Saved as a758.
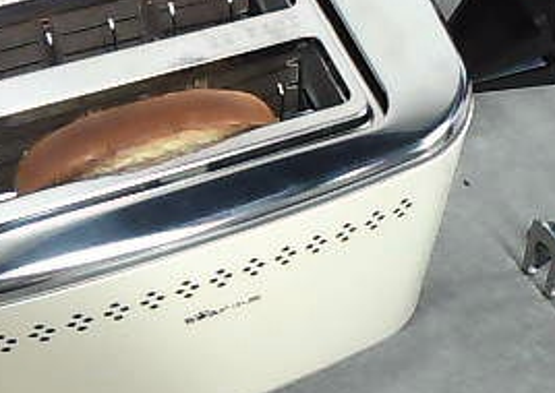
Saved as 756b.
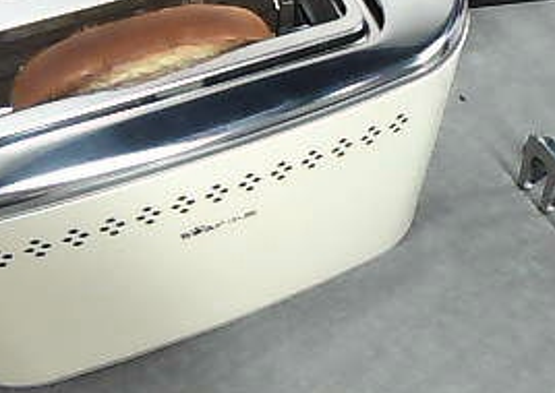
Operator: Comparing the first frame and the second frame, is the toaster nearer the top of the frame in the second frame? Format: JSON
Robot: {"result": "yes"}
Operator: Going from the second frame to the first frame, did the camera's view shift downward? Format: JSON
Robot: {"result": "no"}
